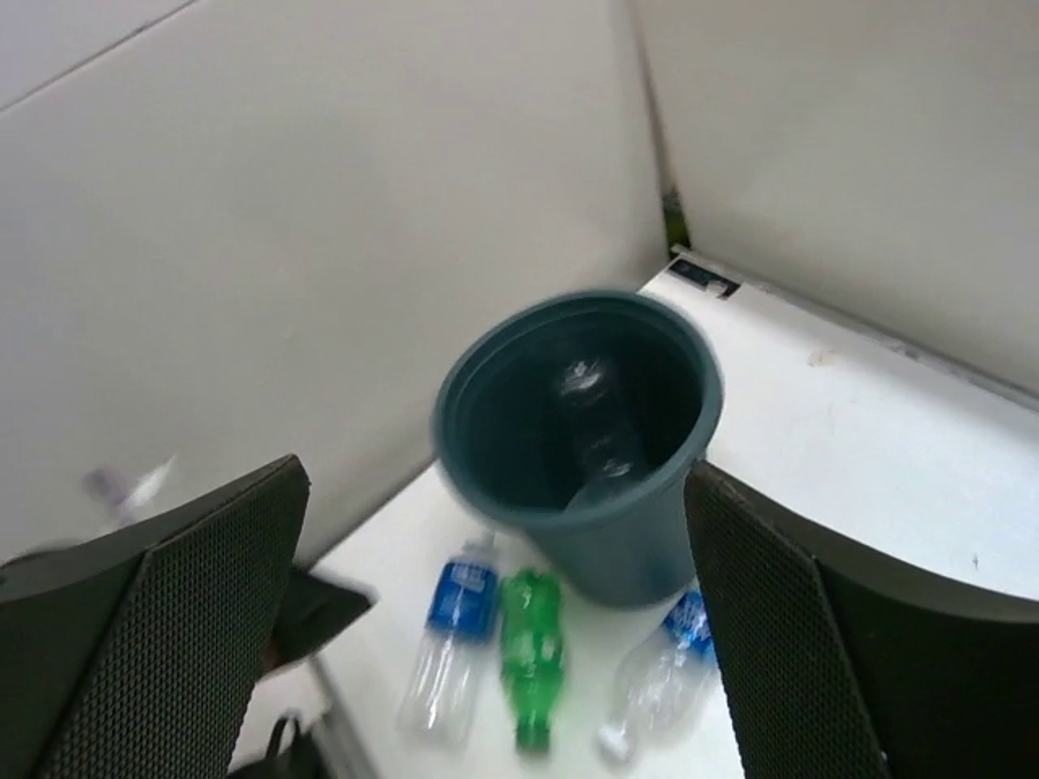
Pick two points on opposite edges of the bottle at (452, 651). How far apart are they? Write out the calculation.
Actual span ~ 21.3 cm
Edges: (429, 741), (482, 537)
Span in pixels = sqrt((482 - 429)**2 + (741 - 537)**2) = 211 px
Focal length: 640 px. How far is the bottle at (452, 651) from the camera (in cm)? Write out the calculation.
Distance from the camera = focal length * actual span / span in pixels = 640 * 21.3 / 211 = 64.6 cm
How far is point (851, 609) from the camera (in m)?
0.074
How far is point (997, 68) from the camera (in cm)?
46.0
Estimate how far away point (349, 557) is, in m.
0.783
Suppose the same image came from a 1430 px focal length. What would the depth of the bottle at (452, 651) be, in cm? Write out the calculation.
Distance from the camera = focal length * actual span / span in pixels = 1430 * 21.3 / 211 = 144.4 cm
